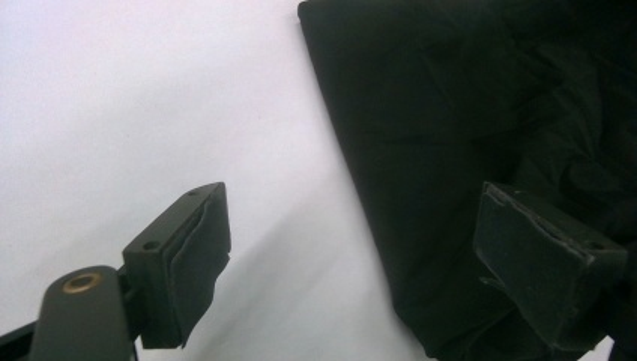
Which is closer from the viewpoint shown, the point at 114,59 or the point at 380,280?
the point at 380,280

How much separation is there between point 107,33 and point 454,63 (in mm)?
201

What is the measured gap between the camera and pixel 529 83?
20.4 cm

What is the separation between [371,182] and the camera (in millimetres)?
160

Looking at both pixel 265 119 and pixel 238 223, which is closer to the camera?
pixel 238 223

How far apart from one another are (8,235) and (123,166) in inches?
1.85

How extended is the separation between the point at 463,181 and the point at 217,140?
12.4 centimetres

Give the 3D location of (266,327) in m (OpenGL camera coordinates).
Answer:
(-0.020, -0.057, -0.127)

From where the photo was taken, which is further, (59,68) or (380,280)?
(59,68)

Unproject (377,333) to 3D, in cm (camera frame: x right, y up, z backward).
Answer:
(2.4, -6.3, -13.4)

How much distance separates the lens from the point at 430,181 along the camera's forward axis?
0.160 m

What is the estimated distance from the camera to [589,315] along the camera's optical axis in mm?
66

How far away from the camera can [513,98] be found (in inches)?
7.73

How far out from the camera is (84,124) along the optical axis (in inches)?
5.96

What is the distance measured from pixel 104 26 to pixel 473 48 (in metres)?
0.220

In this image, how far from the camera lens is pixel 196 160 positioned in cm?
15.4

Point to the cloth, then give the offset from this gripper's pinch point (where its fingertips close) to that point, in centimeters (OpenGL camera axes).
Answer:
(452, 151), offset (6.0, 2.3, -5.6)

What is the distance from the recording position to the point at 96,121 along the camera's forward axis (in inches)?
6.04
